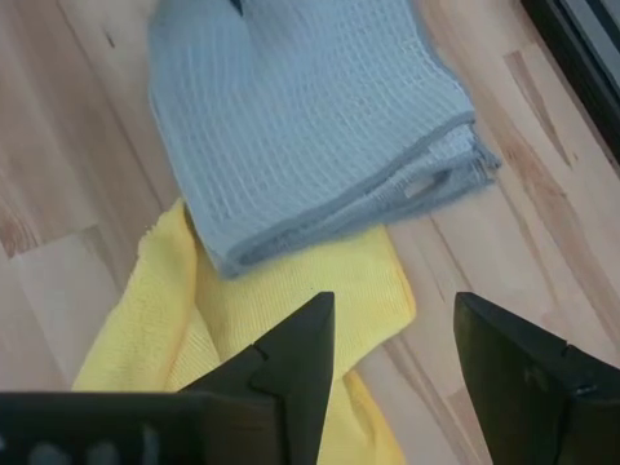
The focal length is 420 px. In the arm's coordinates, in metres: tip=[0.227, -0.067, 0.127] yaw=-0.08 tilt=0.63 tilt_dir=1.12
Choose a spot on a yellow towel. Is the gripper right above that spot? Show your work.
Yellow towel: at (189, 317)
Where the gripper would land: (312, 317)
Offset right in the image ≈ -0.066 m
Offset up in the image ≈ 0.000 m
Image right, in the arm's axes = (cos(yaw), sin(yaw)) = (cos(-0.08), sin(-0.08)) = (0.997, -0.080)
Image up, in the arm's axes = (-sin(yaw), cos(yaw)) = (0.080, 0.997)
Move = offset right × image right + offset up × image up = -0.066 × (0.997, -0.080) + 0.000 × (0.080, 0.997) = (-0.066, 0.005) m
New position = tip + move = (0.227, -0.067) + (-0.066, 0.005) = (0.161, -0.062) m
Distance to move = √((-0.066)² + 0.005²) = 0.066 m
Lined up (within 0.02 m)? 0.066 ≥ 0.02, so no
